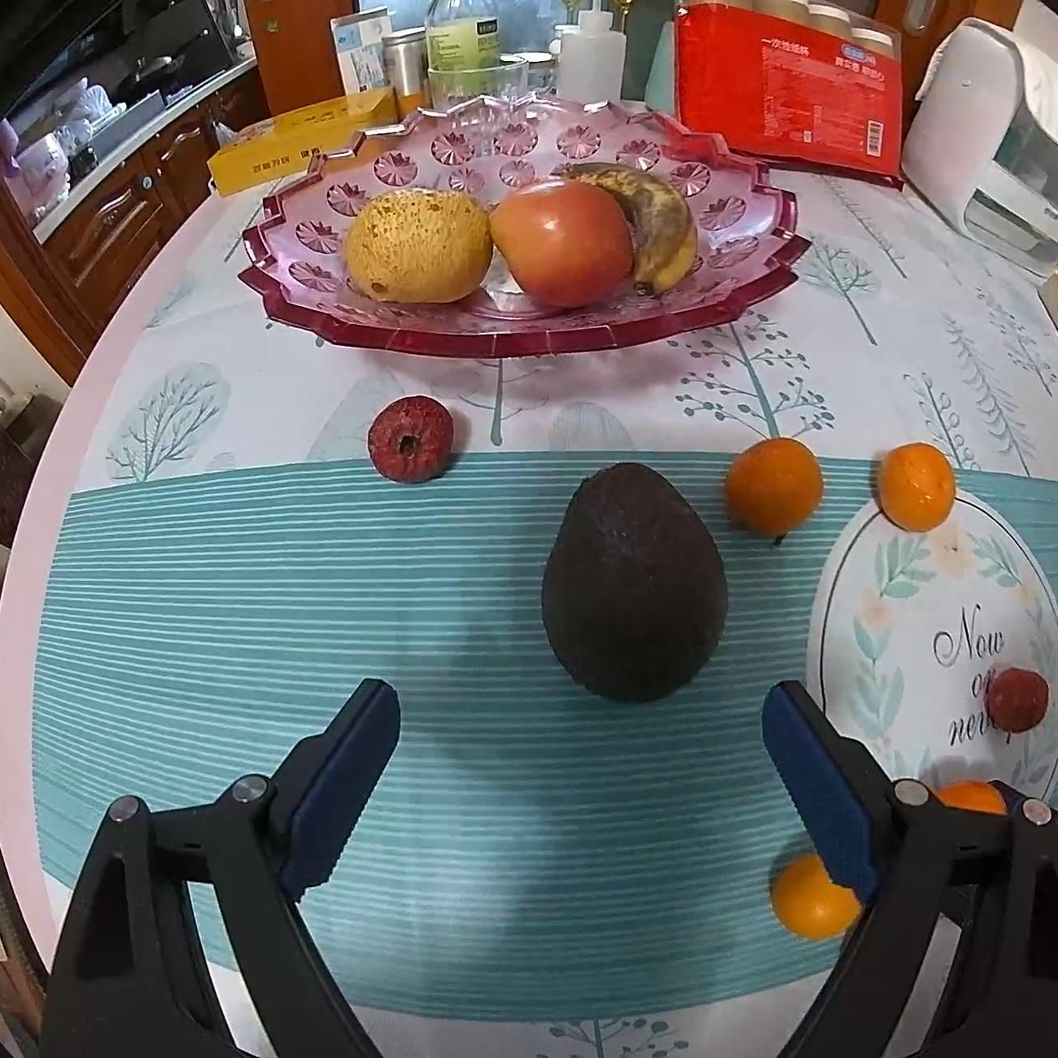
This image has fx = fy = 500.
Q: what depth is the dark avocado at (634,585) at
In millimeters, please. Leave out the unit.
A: 132
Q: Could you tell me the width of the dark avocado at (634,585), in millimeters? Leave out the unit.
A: 55
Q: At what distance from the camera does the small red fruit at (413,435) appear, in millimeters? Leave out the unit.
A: 177
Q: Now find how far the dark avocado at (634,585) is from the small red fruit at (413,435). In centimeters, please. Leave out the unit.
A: 10.3
